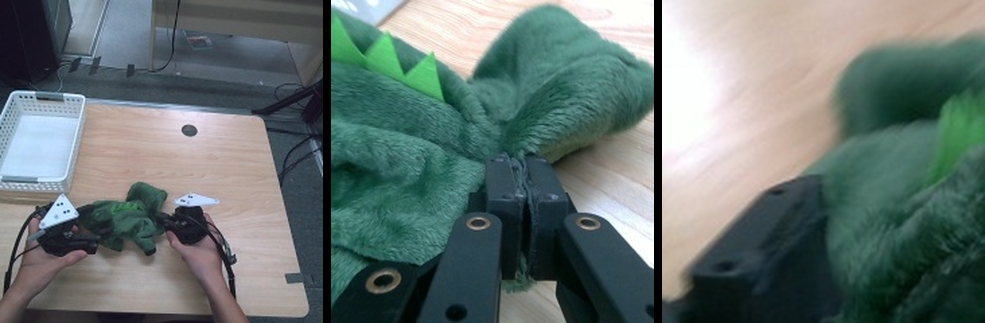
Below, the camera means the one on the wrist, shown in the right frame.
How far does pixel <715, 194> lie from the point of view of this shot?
Approx. 0.237 meters
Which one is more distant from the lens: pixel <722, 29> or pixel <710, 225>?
Pixel <722, 29>
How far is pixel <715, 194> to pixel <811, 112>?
Approx. 0.069 meters
